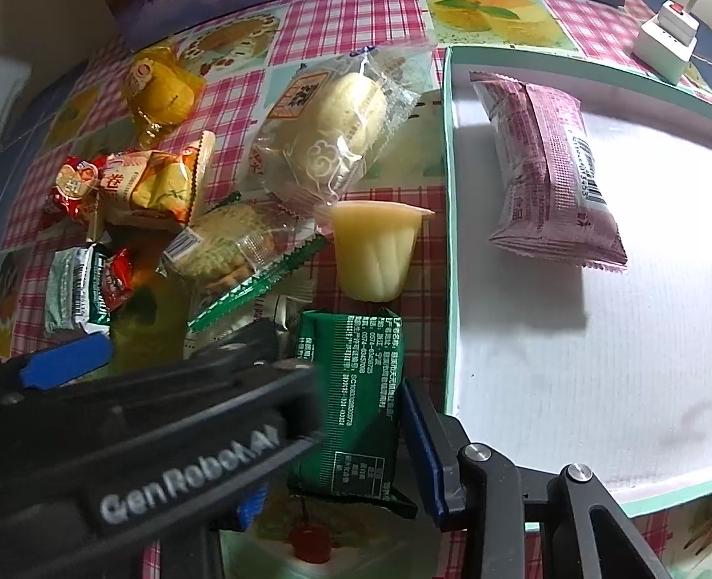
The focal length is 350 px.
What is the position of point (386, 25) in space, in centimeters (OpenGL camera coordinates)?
(2.7, 21.0, -22.2)

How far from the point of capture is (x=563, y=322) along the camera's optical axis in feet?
0.45

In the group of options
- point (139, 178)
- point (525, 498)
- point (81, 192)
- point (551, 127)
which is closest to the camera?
point (525, 498)

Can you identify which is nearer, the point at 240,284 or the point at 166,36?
the point at 240,284

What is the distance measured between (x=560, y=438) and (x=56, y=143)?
547 mm

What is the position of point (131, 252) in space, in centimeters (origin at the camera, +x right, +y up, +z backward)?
(-14.7, 2.5, -19.7)

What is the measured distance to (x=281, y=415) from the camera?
65 millimetres

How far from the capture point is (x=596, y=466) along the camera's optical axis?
114mm

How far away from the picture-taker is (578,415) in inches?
4.85

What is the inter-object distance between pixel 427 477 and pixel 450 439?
0.01 metres

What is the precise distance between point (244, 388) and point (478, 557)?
0.05m

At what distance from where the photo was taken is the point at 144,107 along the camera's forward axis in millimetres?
200

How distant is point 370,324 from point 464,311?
47 millimetres

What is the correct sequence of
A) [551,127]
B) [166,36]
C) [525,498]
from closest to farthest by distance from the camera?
[525,498] < [551,127] < [166,36]

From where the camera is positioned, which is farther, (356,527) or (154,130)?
(154,130)

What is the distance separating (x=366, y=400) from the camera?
0.12 metres

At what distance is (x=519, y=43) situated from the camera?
0.639 ft

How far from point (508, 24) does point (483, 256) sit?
21.6 cm

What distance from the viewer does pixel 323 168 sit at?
135 millimetres

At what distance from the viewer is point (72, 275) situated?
6.69 inches

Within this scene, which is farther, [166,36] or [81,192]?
[166,36]

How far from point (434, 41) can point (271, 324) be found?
0.755ft

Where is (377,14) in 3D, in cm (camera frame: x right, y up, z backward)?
(2.1, 23.3, -23.0)
